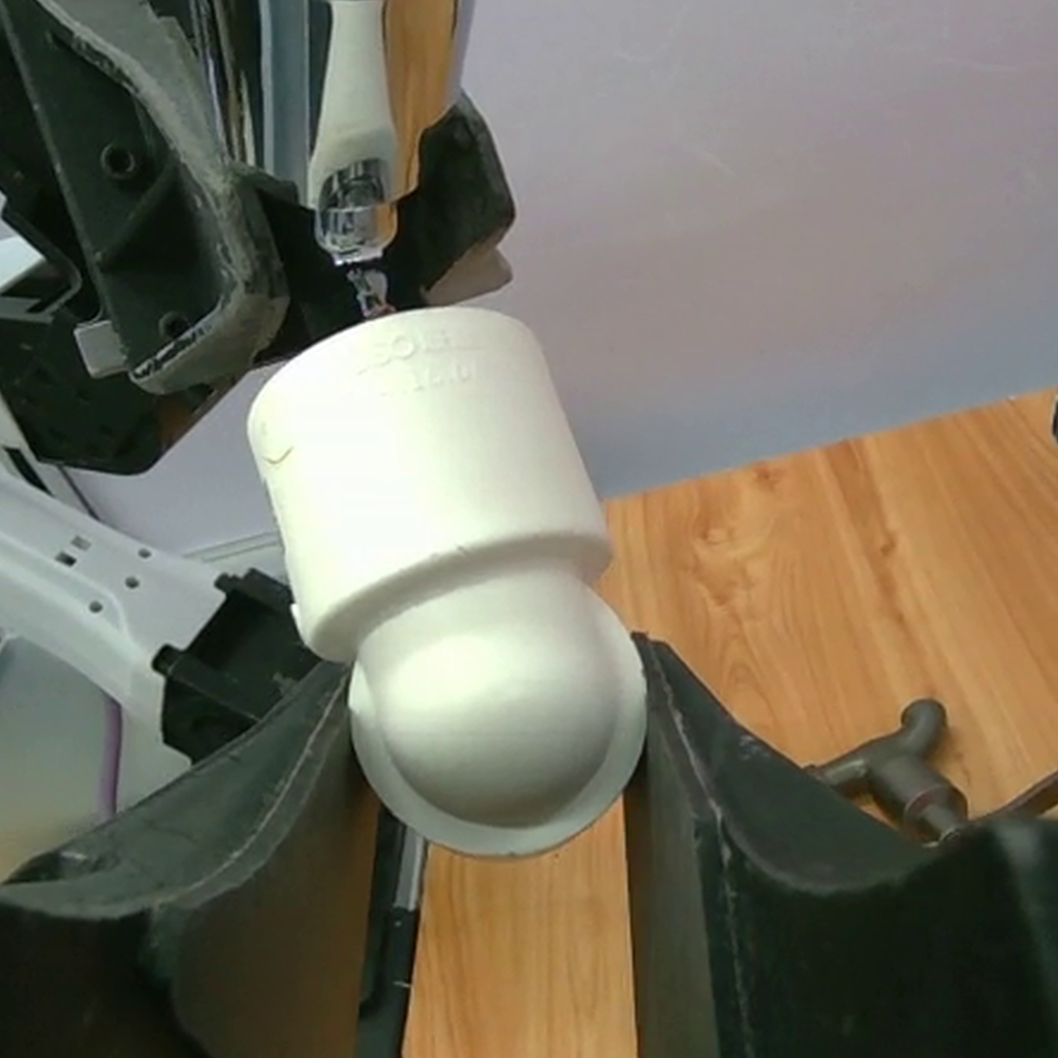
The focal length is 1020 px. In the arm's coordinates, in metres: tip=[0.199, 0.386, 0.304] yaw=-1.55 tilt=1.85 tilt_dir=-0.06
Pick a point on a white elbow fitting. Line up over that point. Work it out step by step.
White elbow fitting: at (455, 559)
Going straight down, the gripper lands at: (460, 664)
Gap right in the image ≈ 0.012 m
Gap up in the image ≈ -0.027 m (as if seen from straight overhead; perspective puts the point's pixel above the landing spot)
Image right, in the arm's axes = (cos(yaw), sin(yaw)) = (cos(-1.55), sin(-1.55)) = (0.021, -1.000)
Image up, in the arm's axes = (-sin(yaw), cos(yaw)) = (1.000, 0.021)
Move = gap right * image right + gap up * image up = 0.012 * (0.021, -1.000) + (-0.027) * (1.000, 0.021) = (-0.027, -0.013) m
New position = tip + move = (0.199, 0.386) + (-0.027, -0.013) = (0.172, 0.373) m
Length of the move = sqrt((-0.027)^2 + (-0.013)^2) = 0.030 m
Lined up before the move (within 0.02 m)? 0.030 >= 0.02, so no
